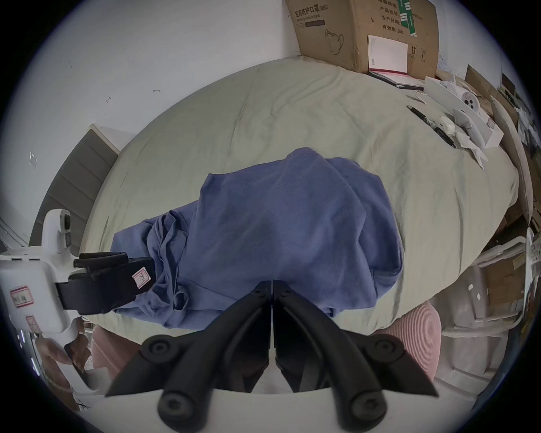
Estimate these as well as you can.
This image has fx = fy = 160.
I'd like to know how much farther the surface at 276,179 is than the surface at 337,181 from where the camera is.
Looks like 0.045 m.

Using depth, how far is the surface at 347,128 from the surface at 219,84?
Approximately 0.760 m.

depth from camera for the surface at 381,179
Estimated at 0.163 m.

